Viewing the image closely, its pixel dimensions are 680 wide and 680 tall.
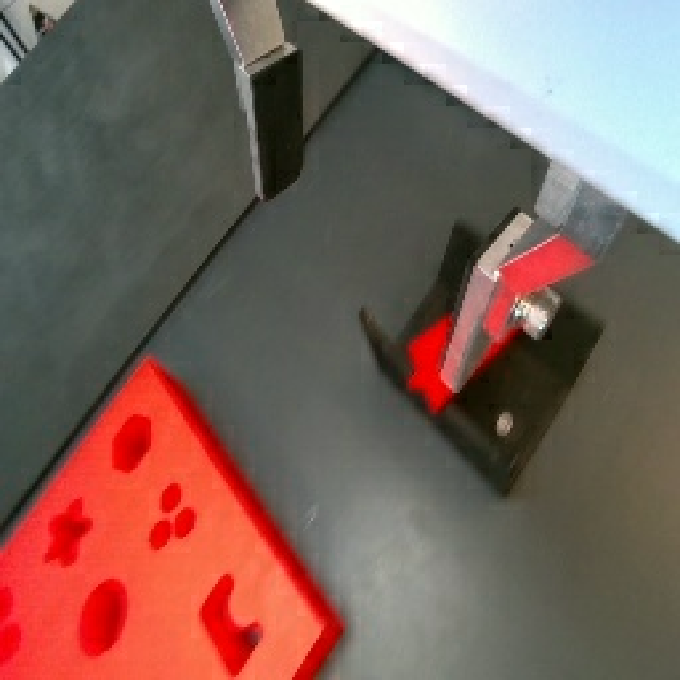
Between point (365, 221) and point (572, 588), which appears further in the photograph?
point (365, 221)

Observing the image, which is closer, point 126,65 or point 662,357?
point 662,357

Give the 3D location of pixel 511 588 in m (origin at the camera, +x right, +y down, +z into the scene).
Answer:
(0.117, 0.121, 0.270)

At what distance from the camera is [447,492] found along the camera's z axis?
0.988 feet

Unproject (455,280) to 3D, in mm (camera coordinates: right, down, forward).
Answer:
(101, -39, 341)

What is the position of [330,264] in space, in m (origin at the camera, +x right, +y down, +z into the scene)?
(-0.001, -0.057, 0.400)

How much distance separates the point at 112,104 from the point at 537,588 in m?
0.471

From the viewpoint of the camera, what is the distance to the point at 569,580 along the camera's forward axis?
262 mm

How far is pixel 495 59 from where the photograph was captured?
7.2cm

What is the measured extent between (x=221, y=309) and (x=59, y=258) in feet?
0.519

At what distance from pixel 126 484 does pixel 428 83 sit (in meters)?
0.409

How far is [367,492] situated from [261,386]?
12.2cm

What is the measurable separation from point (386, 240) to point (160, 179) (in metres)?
0.232

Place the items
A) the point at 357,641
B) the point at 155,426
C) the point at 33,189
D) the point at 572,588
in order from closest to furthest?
1. the point at 572,588
2. the point at 357,641
3. the point at 155,426
4. the point at 33,189

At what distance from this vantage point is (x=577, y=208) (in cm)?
8.6

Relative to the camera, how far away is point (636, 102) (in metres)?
0.061

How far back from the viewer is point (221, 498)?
29.7 centimetres

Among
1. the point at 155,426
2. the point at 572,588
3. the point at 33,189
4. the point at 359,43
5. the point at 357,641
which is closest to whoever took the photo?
the point at 572,588

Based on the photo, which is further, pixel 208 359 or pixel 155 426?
pixel 208 359

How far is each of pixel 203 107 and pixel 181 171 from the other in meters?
0.053

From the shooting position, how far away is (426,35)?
0.260 ft

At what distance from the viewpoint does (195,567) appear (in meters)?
0.286

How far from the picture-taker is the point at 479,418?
0.304m
